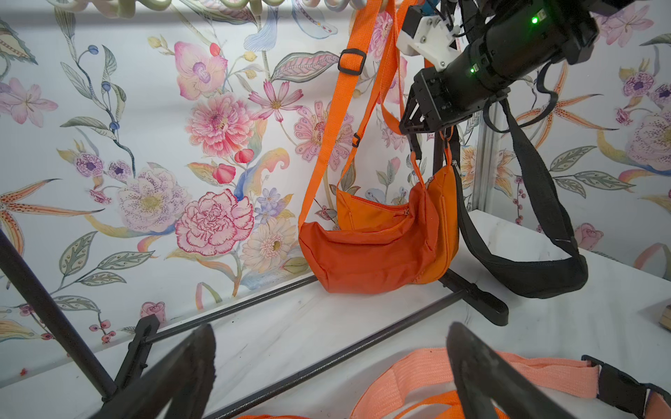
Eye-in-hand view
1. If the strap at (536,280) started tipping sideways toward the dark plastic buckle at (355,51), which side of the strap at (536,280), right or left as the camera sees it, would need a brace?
Left
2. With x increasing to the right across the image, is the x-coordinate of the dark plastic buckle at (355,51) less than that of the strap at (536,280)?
Yes
